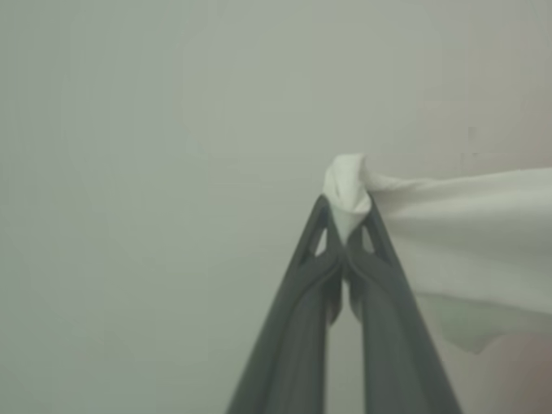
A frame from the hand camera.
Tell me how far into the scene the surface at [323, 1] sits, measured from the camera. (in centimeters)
31.5
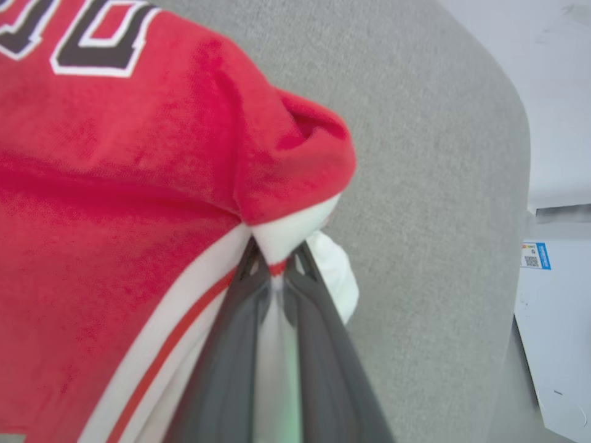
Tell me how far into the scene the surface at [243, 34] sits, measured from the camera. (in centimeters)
15.4
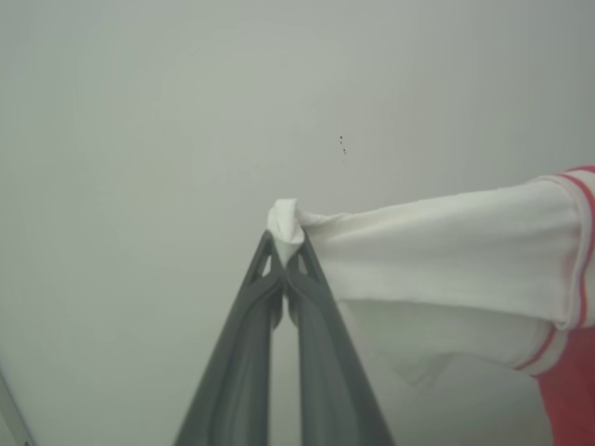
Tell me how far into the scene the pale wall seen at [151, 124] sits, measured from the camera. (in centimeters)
56.5
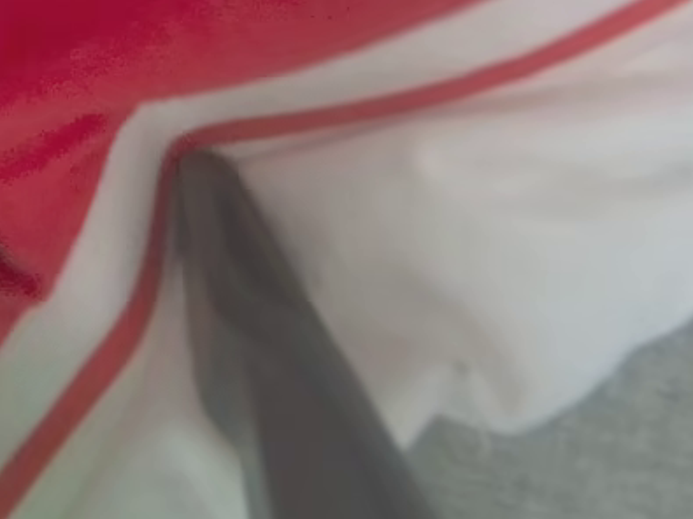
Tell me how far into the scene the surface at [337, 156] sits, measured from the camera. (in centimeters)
10.3
